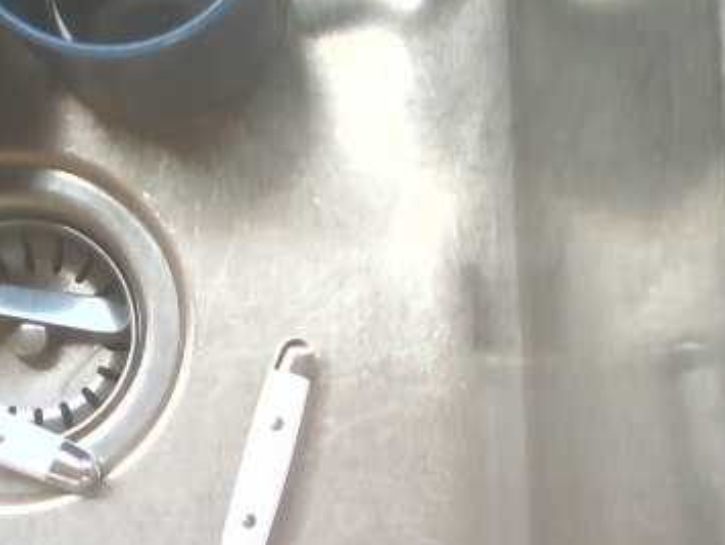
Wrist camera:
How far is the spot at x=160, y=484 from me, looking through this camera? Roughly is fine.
44 cm
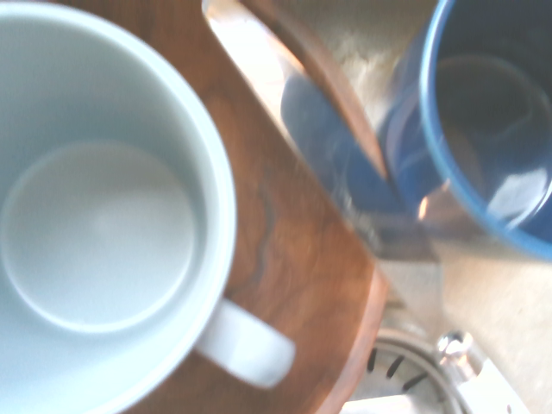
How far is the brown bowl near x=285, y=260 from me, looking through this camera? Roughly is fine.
20 cm
